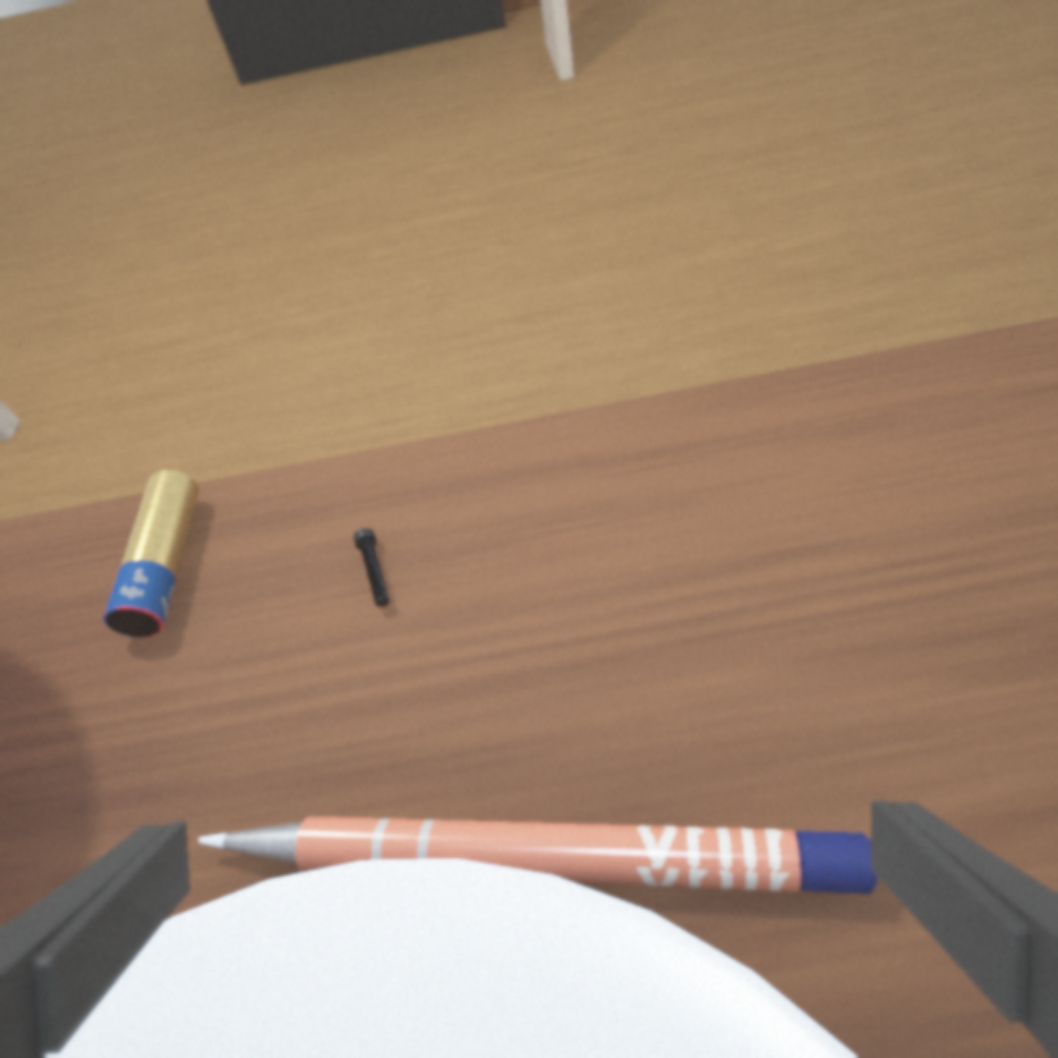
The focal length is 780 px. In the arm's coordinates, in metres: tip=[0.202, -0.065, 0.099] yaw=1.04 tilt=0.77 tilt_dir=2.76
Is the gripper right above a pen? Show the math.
Pen: at (580, 851)
Where the gripper would land if lowered vertically: (567, 923)
Error right in the picture ≈ 0.003 m
Error up in the picture ≈ 0.013 m
Picture right, in the arm's axes = (cos(yaw), sin(yaw)) = (cos(1.04), sin(1.04)) = (0.506, 0.862)
Picture up, in the arm's axes = (-sin(yaw), cos(yaw)) = (-0.862, 0.506)
Move = error right * picture right + error up * picture up = 0.003 * (0.506, 0.862) + 0.013 * (-0.862, 0.506) = (-0.010, 0.009) m
New position = tip + move = (0.202, -0.065) + (-0.010, 0.009) = (0.192, -0.056) m
Distance to move = sqrt((-0.010)^2 + 0.009^2) = 0.013 m
Lined up (within 0.02 m)? 0.013 < 0.02, so yes
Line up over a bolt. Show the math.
Bolt: at (371, 563)
Where the gripper would land if lowered vertically: (567, 923)
Error right in the picture ≈ -0.049 m
Error up in the picture ≈ 0.093 m
Picture right, in the arm's axes = (cos(yaw), sin(yaw)) = (cos(1.04), sin(1.04)) = (0.506, 0.862)
Picture up, in the arm's axes = (-sin(yaw), cos(yaw)) = (-0.862, 0.506)
Move = error right * picture right + error up * picture up = -0.049 * (0.506, 0.862) + 0.093 * (-0.862, 0.506) = (-0.105, 0.005) m
New position = tip + move = (0.202, -0.065) + (-0.105, 0.005) = (0.097, -0.060) m
Distance to move = sqrt((-0.105)^2 + 0.005^2) = 0.105 m
Already lined up (within 0.02 m)? 0.105 >= 0.02, so no
